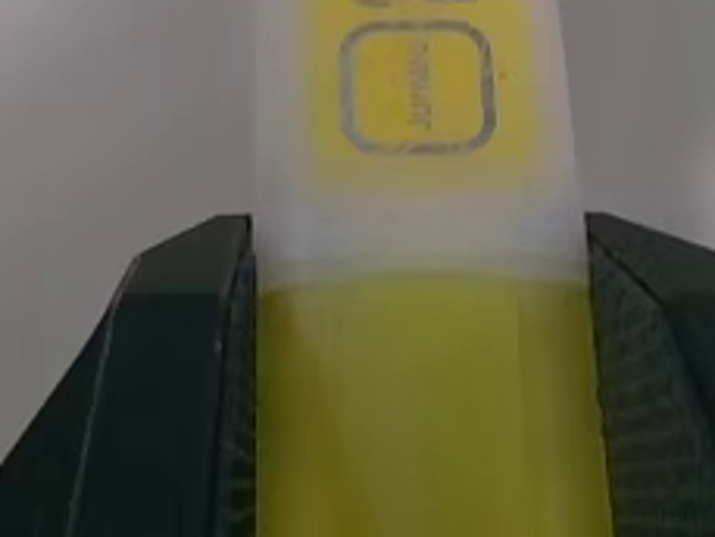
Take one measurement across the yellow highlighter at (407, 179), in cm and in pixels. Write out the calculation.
True span ≈ 2.4 cm
Opposite edges: (260, 179), (576, 179)
Apparent span = 576 − 260 = 316 px
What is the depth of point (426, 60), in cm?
9.6
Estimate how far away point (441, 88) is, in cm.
9.5
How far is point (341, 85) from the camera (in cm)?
9.5
